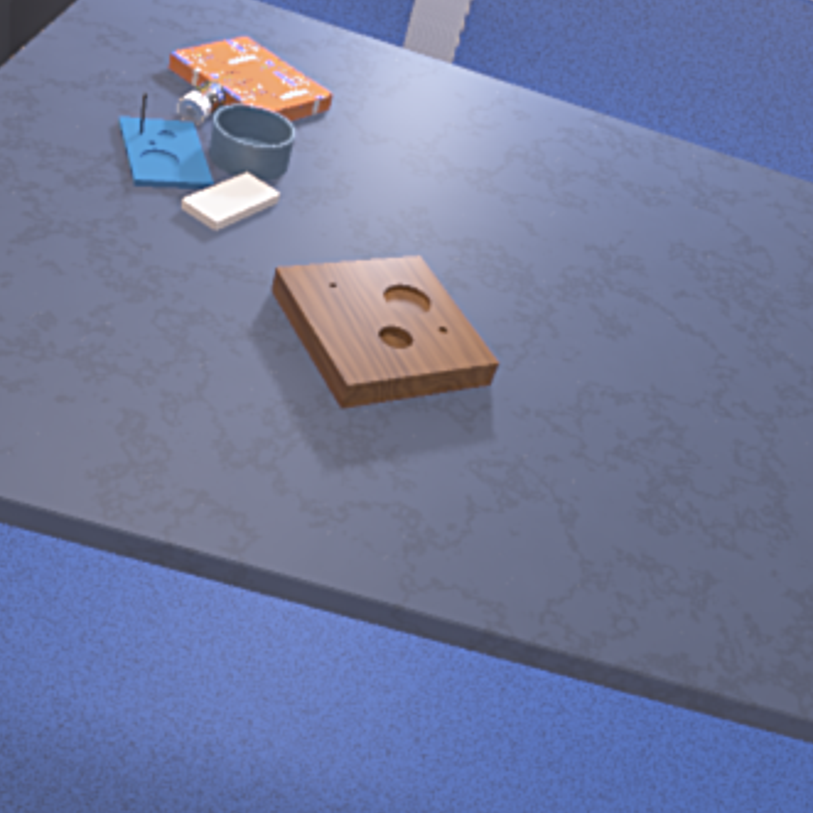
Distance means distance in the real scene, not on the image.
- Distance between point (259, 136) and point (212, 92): 76 millimeters
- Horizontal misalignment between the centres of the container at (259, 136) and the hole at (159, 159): 109 millimeters
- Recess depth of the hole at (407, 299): 8 millimeters
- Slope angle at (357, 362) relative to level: 0°
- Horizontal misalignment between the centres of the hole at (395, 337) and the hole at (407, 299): 66 millimeters
